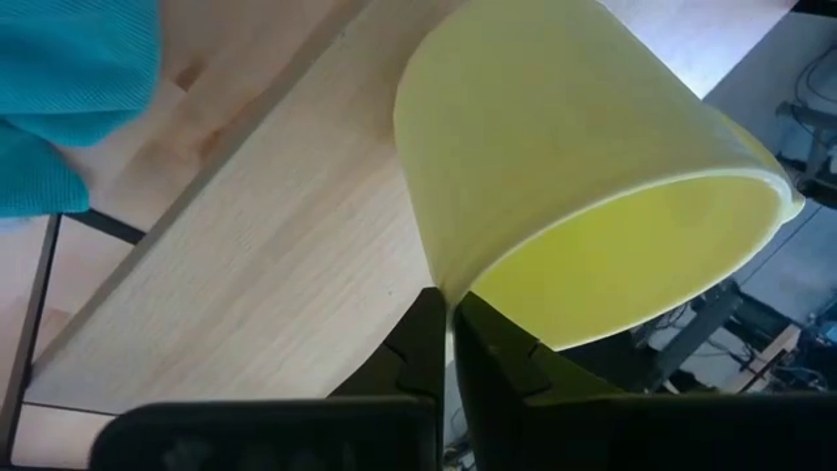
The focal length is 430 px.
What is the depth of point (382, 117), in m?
0.162
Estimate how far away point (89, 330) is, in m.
0.149
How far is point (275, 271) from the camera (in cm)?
17.5
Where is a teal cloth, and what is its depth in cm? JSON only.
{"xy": [80, 45], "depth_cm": 19.0}
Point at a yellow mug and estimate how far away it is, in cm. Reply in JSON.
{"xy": [599, 195], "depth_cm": 8.4}
